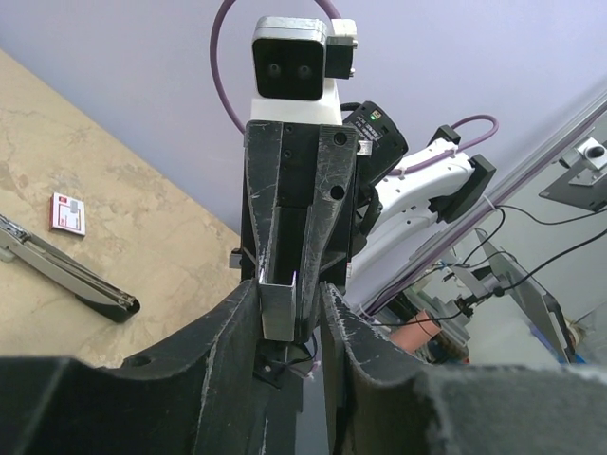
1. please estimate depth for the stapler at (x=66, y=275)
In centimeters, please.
40.5 centimeters
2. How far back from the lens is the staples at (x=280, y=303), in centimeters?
15.3 centimeters
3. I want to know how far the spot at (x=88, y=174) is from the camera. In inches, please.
23.3 inches
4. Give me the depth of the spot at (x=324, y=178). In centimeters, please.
20.2 centimeters
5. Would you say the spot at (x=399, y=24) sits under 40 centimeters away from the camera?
no
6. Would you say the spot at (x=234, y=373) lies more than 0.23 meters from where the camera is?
no
